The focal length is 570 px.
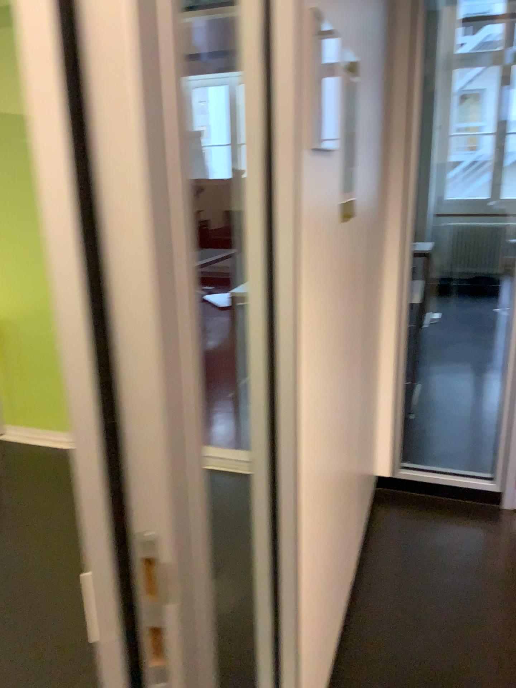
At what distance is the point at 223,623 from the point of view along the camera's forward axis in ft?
6.02

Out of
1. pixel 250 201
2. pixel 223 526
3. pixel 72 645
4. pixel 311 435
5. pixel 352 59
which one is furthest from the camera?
pixel 223 526

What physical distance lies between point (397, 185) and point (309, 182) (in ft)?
5.07

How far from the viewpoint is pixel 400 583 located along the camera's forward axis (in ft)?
6.86

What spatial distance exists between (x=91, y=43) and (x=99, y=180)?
4.1 inches

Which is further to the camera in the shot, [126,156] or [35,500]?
[35,500]

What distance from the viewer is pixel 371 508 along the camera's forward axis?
2.63 metres

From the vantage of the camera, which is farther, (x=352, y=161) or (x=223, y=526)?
(x=223, y=526)

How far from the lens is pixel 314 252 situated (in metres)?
1.11

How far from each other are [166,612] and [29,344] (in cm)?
279

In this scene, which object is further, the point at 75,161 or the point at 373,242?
the point at 373,242

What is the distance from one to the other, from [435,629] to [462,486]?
0.86m

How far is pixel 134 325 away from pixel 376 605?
1.82 meters

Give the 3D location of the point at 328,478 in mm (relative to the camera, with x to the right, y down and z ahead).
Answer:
(194, 389, 1561)

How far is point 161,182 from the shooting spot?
1.54ft

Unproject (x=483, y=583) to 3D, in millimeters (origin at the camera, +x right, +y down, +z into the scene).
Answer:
(829, 901, 2082)

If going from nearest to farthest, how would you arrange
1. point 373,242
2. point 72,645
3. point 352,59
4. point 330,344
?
1. point 330,344
2. point 352,59
3. point 72,645
4. point 373,242

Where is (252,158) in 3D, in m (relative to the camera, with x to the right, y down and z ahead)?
(-0.01, -0.25, 0.80)

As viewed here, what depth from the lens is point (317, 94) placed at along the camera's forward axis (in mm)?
943

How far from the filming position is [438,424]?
11.4 ft

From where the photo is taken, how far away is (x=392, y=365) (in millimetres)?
2625

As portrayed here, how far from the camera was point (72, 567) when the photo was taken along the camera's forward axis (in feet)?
7.30

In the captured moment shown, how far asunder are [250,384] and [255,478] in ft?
0.56
